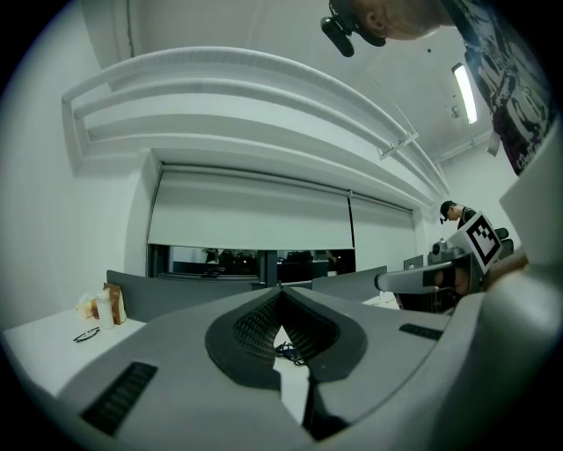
more distant: the point at (349, 193) or the point at (295, 134) - The point at (349, 193).
the point at (317, 154) camera depth - 1.040 m.
the point at (369, 160) z-depth - 1.091 m.
the point at (169, 158) depth - 0.755 m.
depth gap the point at (338, 220) vs the point at (198, 129) - 0.476 m.
the point at (369, 160)–the point at (198, 129) distance - 1.503 m.
Distance (the point at (349, 193), the point at (295, 134)) - 0.813 m.
estimated 3D distance, the point at (169, 158) to the point at (338, 220) - 1.514 m.
